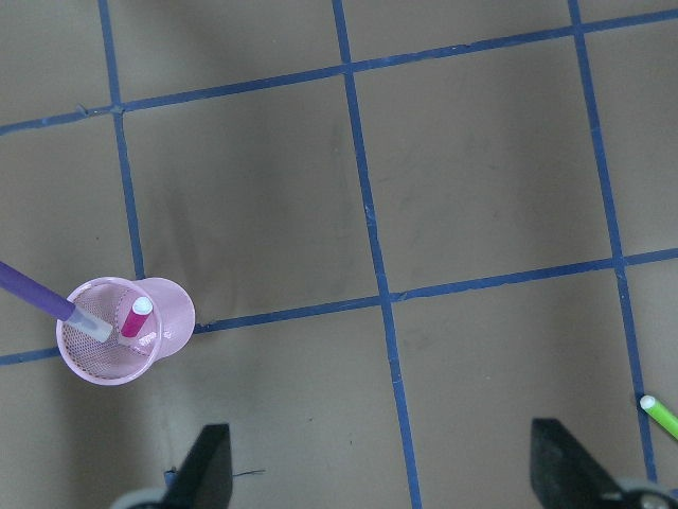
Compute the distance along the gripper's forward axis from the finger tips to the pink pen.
239mm
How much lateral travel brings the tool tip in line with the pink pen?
174mm to the left
